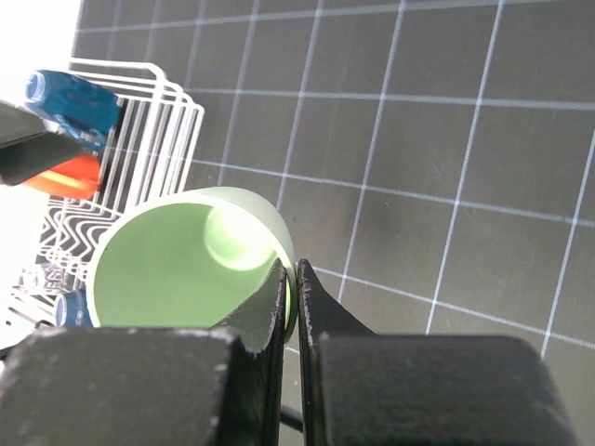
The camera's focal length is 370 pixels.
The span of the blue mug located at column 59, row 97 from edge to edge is 81 mm.
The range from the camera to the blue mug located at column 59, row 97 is 533 mm.
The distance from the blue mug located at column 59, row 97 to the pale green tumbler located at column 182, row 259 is 500 mm.
